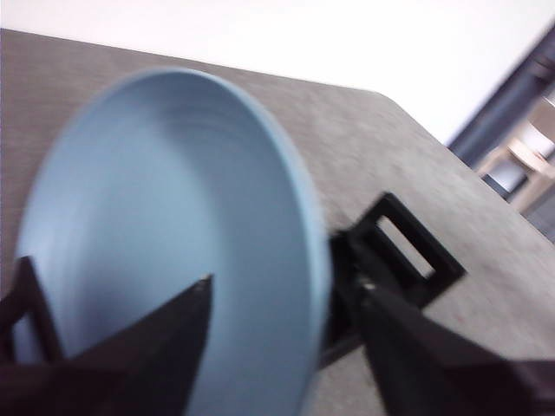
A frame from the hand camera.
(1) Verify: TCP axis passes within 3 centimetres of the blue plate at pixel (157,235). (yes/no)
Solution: No
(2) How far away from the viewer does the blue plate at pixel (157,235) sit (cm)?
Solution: 21.3
